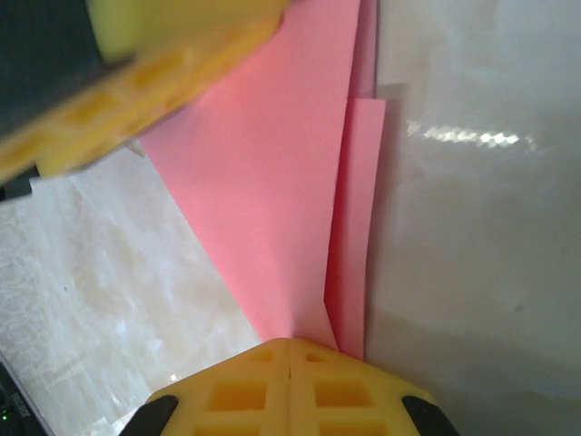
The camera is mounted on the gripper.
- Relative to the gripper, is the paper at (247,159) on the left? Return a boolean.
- True
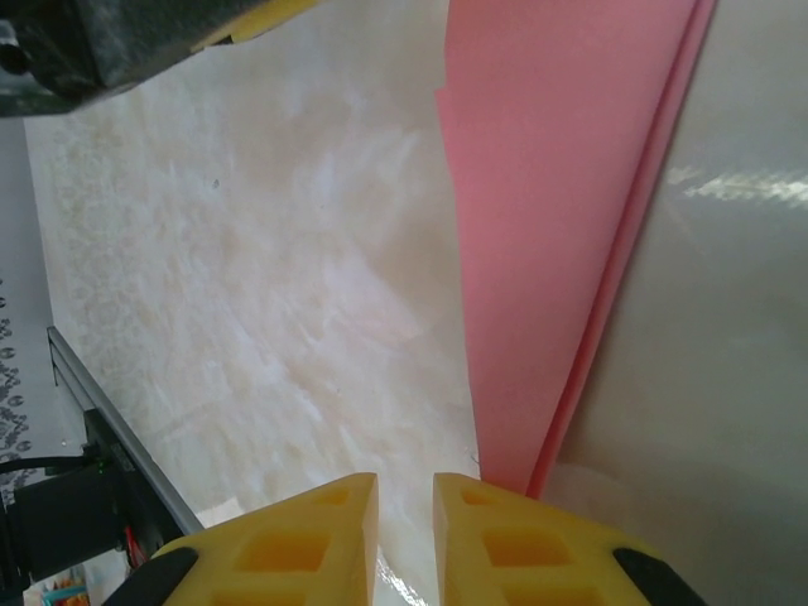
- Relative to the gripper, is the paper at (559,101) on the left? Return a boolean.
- False
